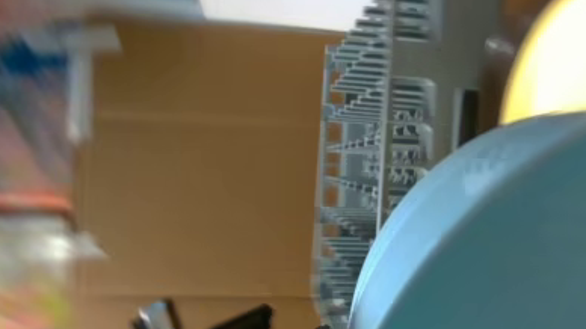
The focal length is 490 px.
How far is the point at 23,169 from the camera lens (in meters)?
1.10

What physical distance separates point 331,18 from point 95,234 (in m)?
0.69

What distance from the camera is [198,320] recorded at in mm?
1099

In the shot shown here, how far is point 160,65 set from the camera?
1.11 meters

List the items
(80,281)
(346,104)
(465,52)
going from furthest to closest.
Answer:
(80,281) → (346,104) → (465,52)

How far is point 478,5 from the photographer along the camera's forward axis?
0.43 meters

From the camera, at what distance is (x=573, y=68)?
11.93 inches

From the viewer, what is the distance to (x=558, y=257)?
11.8 centimetres

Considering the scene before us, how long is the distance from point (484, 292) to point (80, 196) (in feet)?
3.62

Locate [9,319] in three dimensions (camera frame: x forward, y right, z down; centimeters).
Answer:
(109.4, -60.4, 33.4)

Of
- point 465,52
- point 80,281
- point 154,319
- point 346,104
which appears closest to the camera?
point 465,52

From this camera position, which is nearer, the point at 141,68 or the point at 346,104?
the point at 346,104

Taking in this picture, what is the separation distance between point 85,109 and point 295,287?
1.969 feet

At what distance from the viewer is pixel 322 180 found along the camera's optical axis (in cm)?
91.7

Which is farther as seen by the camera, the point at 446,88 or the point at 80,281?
the point at 80,281

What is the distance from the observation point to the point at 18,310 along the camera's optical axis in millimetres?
1095

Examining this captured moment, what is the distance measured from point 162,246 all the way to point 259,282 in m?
0.23

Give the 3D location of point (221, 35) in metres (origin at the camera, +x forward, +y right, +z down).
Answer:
(1.122, -0.155, -0.285)

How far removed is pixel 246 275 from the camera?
109.8 cm

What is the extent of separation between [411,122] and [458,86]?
53 millimetres

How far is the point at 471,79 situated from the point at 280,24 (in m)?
0.77

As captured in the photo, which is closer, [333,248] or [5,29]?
[333,248]

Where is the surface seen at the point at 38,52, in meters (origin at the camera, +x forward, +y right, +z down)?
(1.108, -0.538, -0.238)
